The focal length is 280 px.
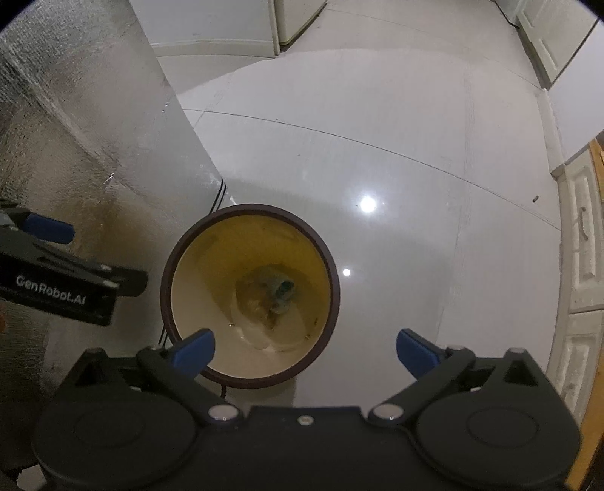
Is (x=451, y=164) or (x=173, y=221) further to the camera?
(x=451, y=164)

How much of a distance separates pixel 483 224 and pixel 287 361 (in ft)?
1.979

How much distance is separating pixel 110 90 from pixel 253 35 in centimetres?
74.9

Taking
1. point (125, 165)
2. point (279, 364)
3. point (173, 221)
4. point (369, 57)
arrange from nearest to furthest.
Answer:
1. point (125, 165)
2. point (173, 221)
3. point (279, 364)
4. point (369, 57)

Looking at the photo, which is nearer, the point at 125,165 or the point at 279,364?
the point at 125,165

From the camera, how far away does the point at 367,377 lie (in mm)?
577

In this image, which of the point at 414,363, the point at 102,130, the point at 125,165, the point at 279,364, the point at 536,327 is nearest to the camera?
the point at 414,363

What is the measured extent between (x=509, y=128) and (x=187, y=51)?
1261 mm

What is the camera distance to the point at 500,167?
0.684m

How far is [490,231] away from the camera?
64.1cm

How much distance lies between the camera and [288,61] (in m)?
0.792

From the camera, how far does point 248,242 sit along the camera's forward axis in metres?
0.486

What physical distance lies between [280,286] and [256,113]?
0.518 m

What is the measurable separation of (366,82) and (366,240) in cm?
54.3

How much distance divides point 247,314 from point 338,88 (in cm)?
70.9

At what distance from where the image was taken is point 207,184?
0.580 metres

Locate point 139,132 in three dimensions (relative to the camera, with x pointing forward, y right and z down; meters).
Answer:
(0.310, -0.237, -0.182)

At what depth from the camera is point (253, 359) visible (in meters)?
0.545

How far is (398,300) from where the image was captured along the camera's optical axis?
0.612 metres

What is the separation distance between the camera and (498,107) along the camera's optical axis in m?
0.744

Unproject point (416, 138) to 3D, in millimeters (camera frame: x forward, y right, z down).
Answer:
(707, 308, -356)

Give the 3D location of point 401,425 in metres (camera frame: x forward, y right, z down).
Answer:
(0.053, 0.021, 0.036)
